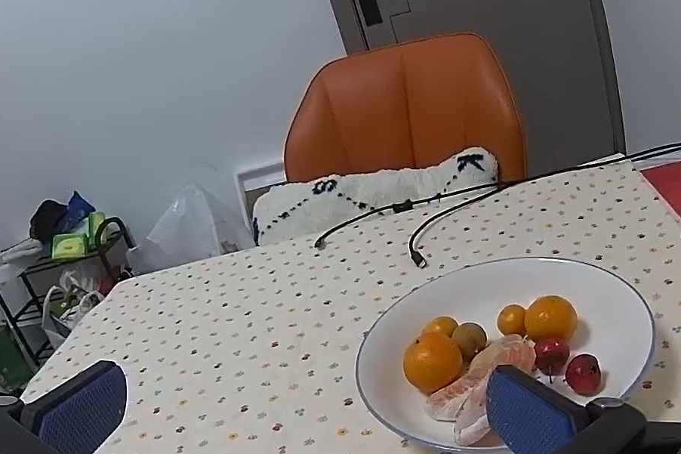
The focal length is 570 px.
- Which direction, as seen by the camera, would carry the yellowish fruit near (549, 318) away from the small fruit near (431, 359) rather than toward it: right or left?
= right
- If the small fruit near (431, 359) is nudged a bit to the left in the camera view, does the horizontal gap between it and the yellowish fruit near (549, 318) shrink?
= no
- Which side edge of the frame is the white plate near (616, 332) closest to: right or left?
= right
